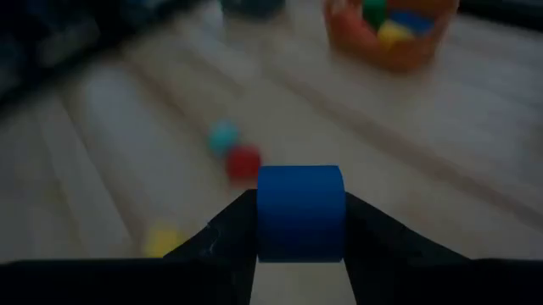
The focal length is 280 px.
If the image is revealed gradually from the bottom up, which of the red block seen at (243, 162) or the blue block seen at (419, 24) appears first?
The red block
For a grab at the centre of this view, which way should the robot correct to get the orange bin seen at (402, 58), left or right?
Right
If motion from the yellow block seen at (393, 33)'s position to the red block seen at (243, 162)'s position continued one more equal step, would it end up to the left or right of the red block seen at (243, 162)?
Left
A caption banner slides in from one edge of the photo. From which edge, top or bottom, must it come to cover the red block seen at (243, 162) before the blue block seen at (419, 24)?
Bottom
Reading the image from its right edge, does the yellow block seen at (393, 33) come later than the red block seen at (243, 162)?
No
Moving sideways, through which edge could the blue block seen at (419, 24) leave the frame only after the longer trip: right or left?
Left
